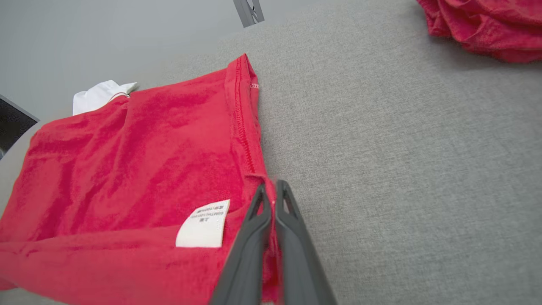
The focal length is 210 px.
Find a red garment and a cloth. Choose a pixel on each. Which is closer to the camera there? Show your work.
Red garment: pixel (132, 162), depth ≈ 21.2 cm
Cloth: pixel (91, 98), depth ≈ 32.9 cm
Depths: 21.2 < 32.9
Closer: red garment
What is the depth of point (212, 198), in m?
0.165
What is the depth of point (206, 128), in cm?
20.4
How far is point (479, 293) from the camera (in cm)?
10.5
